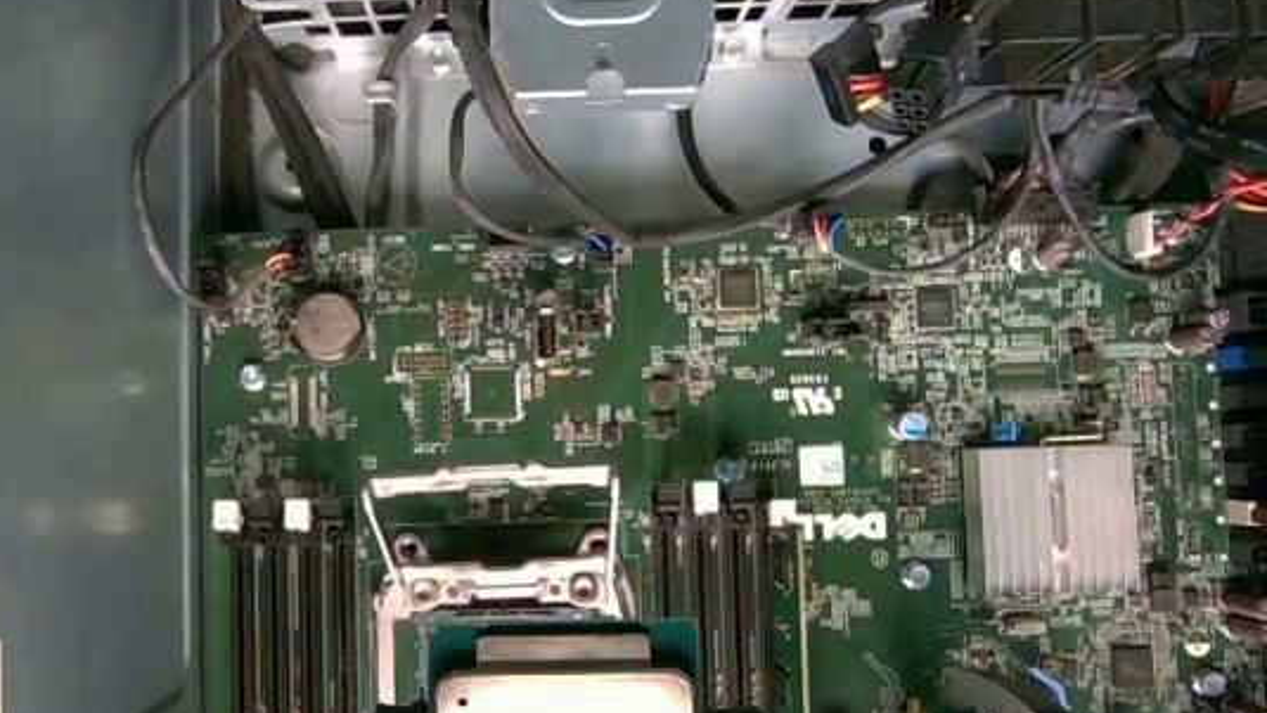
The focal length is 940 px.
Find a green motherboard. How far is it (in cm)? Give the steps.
Location: (742, 434)
Edges: (207, 553), (1225, 553)
Apparent size = 1225 - 207 = 1018 px
Physical size ~ 30.1 cm
Distance = focal length * physical size / apparent size = 940 * 30.1 / 1018 = 27.8 cm
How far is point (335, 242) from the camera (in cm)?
28.7
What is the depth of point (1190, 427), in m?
0.273
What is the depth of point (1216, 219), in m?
0.269
